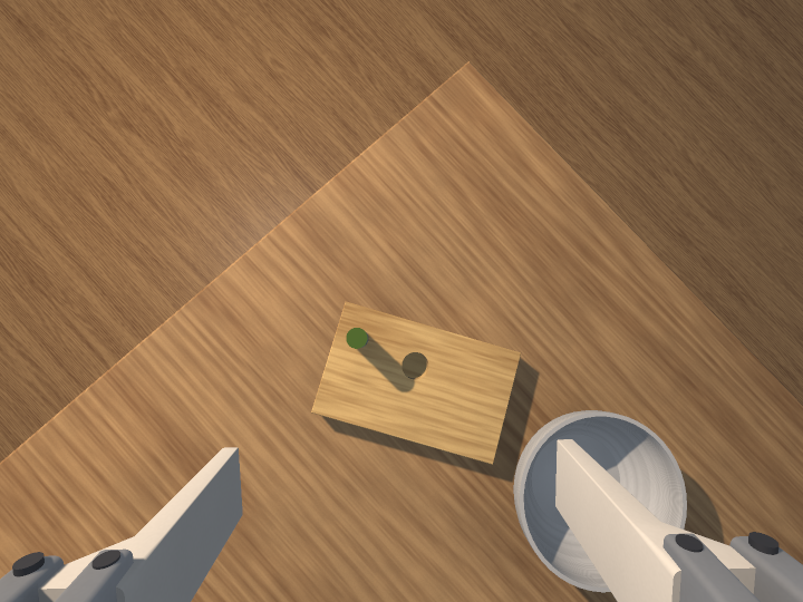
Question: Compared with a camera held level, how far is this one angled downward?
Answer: 83 degrees

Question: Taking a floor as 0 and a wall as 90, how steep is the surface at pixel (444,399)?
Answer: 0 degrees

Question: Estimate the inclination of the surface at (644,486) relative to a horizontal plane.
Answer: 50 degrees

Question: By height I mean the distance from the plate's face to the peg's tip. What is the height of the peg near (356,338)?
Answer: 3 cm

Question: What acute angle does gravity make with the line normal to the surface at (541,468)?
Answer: 0 degrees

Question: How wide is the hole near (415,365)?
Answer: 2 cm

